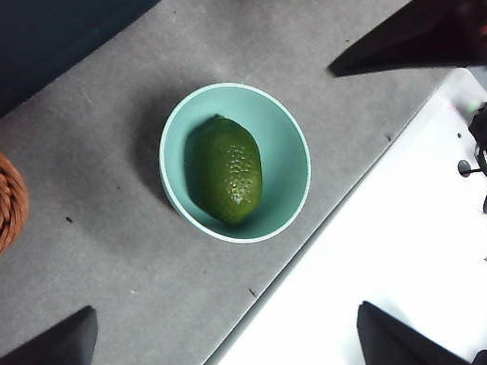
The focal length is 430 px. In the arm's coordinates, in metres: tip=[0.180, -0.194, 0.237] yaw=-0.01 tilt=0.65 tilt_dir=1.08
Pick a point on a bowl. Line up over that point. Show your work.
Bowl: at (292, 198)
Going straight down, the gripper lands at: (135, 309)
Gap right in the image: about 0.112 m
Gap up in the image: about 0.084 m
Image right, in the arm's axes = (cos(yaw), sin(yaw)) = (cos(-0.01), sin(-0.01)) = (1.000, -0.010)
Image up, in the arm's axes = (-sin(yaw), cos(yaw)) = (0.010, 1.000)
Move = gap right * image right + gap up * image up = 0.112 * (1.000, -0.010) + 0.084 * (0.010, 1.000) = (0.113, 0.083) m
Goal = tip + move = (0.180, -0.194) + (0.113, 0.083) = (0.293, -0.111) m
Length of the move = sqrt(0.113^2 + 0.083^2) = 0.140 m
Lined up already (within 0.02 m)? 0.140 >= 0.02, so no
